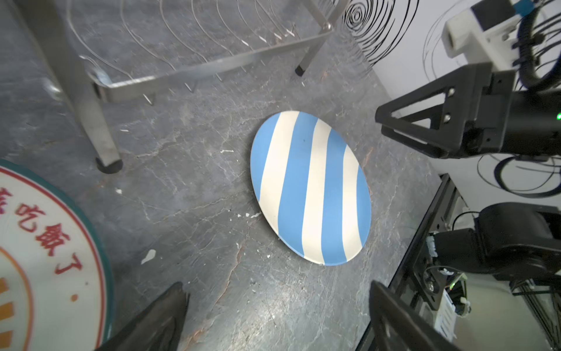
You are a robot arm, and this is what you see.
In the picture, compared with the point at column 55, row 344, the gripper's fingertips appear higher.
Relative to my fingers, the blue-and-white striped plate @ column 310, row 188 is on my right.
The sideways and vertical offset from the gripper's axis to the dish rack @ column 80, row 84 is 9 cm to the left and 8 cm up.
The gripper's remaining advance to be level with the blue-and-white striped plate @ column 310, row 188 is 17 cm.
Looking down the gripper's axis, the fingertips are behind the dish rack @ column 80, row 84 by 4 cm.
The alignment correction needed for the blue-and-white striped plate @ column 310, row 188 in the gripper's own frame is 5 cm to the right and 4 cm down.
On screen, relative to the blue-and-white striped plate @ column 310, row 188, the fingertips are lower.
